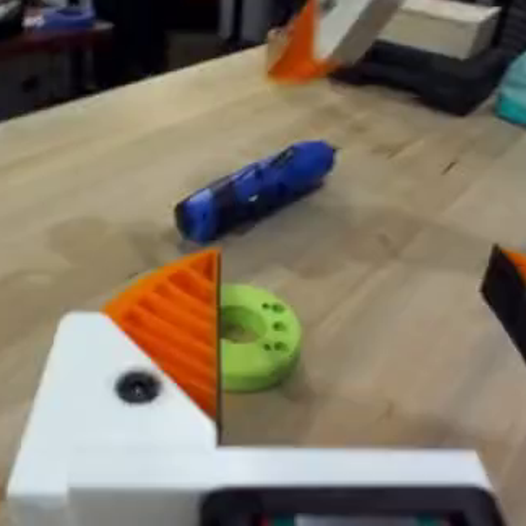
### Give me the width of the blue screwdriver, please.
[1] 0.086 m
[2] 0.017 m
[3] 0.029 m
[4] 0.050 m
4

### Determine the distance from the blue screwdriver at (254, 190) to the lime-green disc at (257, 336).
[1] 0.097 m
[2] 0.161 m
2

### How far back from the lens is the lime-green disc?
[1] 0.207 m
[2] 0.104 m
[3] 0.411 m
3

